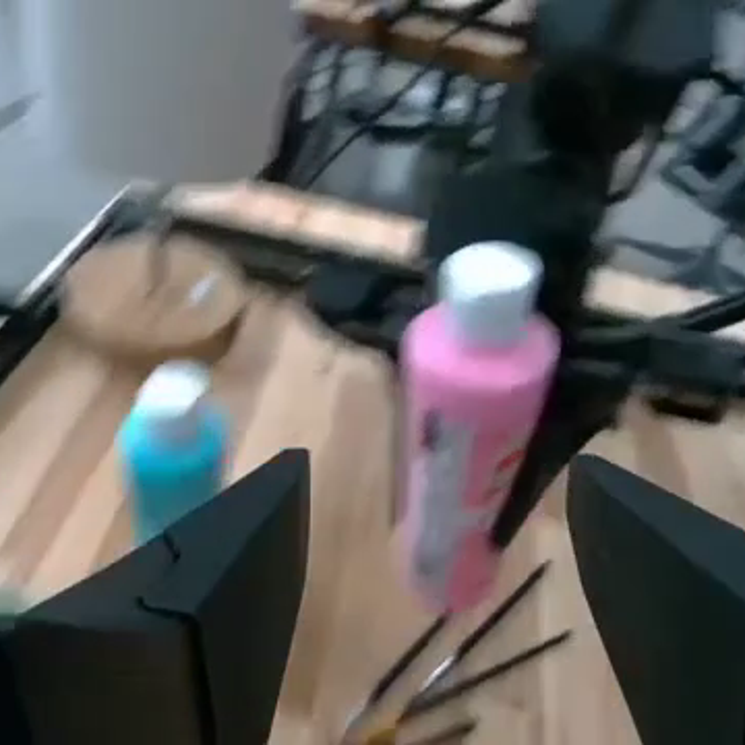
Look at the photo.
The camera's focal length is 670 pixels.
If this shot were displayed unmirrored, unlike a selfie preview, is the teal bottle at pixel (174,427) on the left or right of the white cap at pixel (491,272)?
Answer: left
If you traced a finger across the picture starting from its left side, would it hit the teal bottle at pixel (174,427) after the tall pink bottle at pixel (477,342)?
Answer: no
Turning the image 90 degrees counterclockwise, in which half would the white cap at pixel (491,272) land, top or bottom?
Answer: top
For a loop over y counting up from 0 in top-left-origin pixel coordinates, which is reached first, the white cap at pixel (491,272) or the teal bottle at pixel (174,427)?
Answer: the white cap
